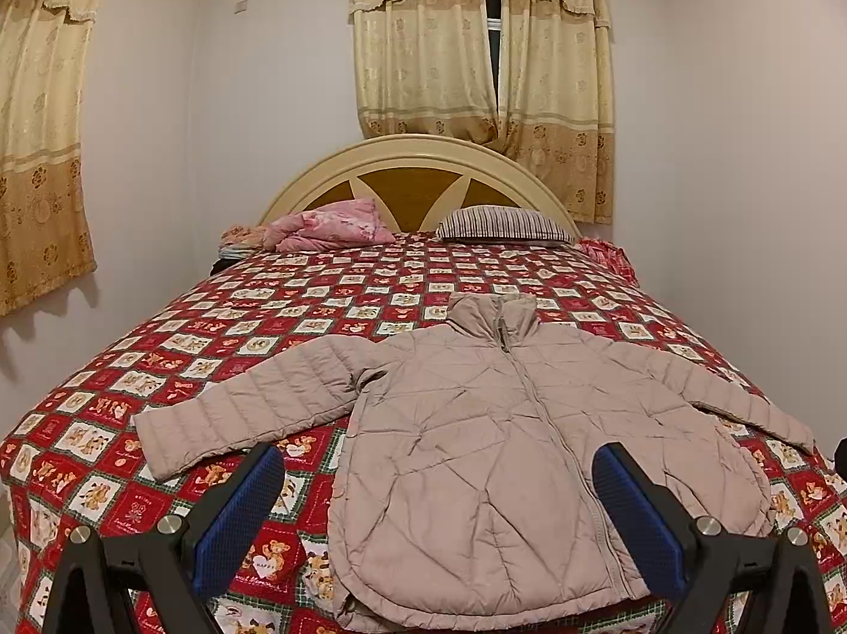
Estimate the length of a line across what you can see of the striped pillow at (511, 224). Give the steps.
Physical size ≈ 54.0 cm
Opposite edges: (440, 222), (561, 227)
Size in the image = √((561 - 440)² + (227 - 222)²) = 121 px
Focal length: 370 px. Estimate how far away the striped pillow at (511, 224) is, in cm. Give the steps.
Depth = focal length × physical size / size in the image = 370 × 54.0 / 121 = 165.1 cm
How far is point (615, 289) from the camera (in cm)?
109.6
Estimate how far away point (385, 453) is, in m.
0.383
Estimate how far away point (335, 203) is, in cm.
180.5
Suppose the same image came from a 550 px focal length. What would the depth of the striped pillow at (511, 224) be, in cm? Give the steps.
Depth = focal length × physical size / size in the image = 550 × 54.0 / 121 = 245.5 cm
